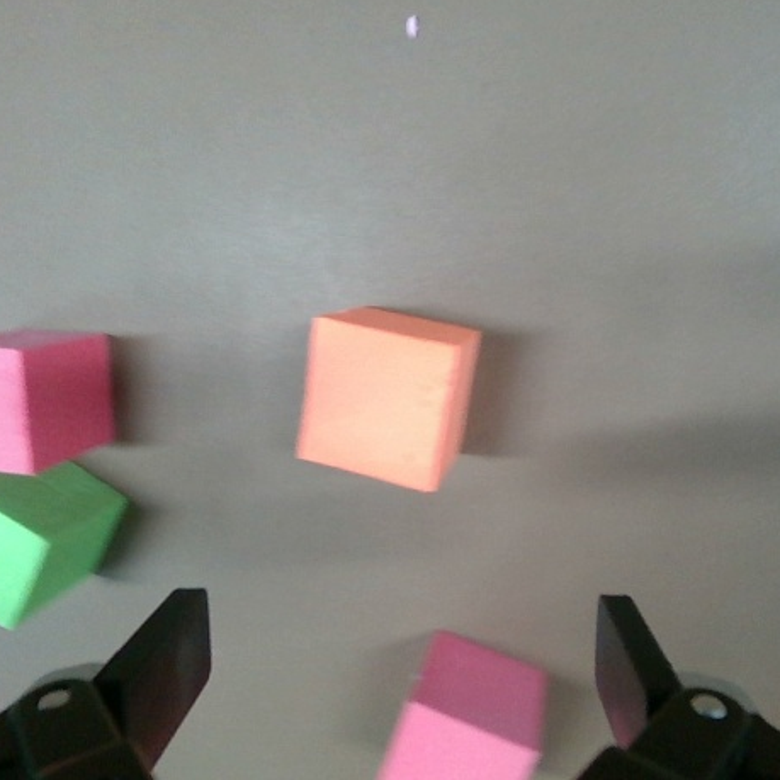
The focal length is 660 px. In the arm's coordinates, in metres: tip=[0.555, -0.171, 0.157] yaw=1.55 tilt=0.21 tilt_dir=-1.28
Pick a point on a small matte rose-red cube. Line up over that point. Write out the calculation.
Small matte rose-red cube: pixel (16, 401)
Spot straight below the gripper: (490, 455)
Error right in the image ≈ -0.214 m
Error up in the image ≈ 0.034 m
Image right, in the arm's axes = (cos(yaw), sin(yaw)) = (cos(1.55), sin(1.55)) = (0.021, 1.000)
Image up, in the arm's axes = (-sin(yaw), cos(yaw)) = (-1.000, 0.021)
Move = error right × image right + error up × image up = -0.214 × (0.021, 1.000) + 0.034 × (-1.000, 0.021) = (-0.038, -0.213) m
Goal = tip + move = (0.555, -0.171) + (-0.038, -0.213) = (0.517, -0.384) m
Distance to move = √((-0.038)² + (-0.213)²) = 0.216 m
Lined up to begin with (within 0.02 m)? 0.216 ≥ 0.02, so no
